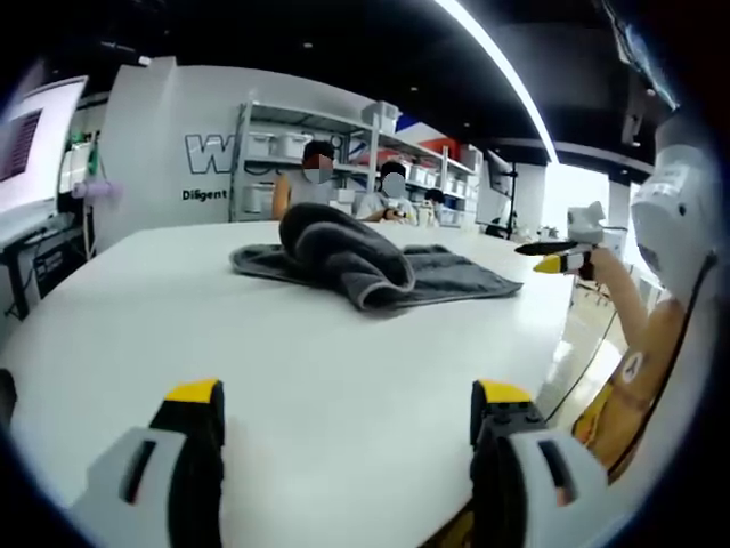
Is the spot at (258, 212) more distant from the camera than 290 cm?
No.
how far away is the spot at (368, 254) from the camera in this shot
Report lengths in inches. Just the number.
12.5
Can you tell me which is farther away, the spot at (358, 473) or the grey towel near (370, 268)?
grey towel near (370, 268)
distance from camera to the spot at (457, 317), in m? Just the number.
0.280
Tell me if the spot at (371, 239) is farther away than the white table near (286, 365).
Yes.
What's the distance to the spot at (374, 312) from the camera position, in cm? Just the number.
27.9
